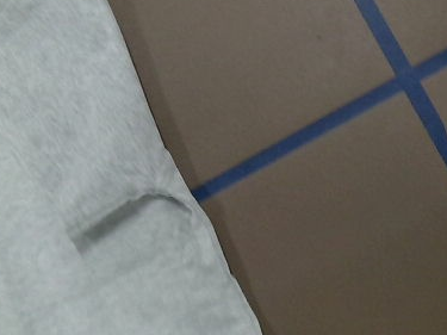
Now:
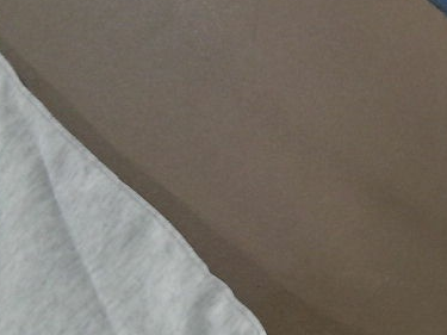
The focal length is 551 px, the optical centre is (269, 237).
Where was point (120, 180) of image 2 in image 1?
out of view
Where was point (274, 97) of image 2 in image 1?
out of view
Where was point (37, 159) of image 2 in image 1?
out of view
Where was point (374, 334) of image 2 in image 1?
out of view
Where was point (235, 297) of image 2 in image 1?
out of view
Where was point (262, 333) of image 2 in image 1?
out of view
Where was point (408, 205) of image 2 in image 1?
out of view
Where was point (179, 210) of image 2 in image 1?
out of view
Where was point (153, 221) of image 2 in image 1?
out of view
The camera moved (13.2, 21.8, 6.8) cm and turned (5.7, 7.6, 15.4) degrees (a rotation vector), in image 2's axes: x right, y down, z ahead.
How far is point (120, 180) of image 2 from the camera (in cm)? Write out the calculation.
Match in image 1: out of view, so can't triangulate
Depth ≈ 21.8 cm
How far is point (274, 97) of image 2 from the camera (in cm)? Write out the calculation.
Match in image 1: out of view, so can't triangulate
Depth ≈ 21.6 cm
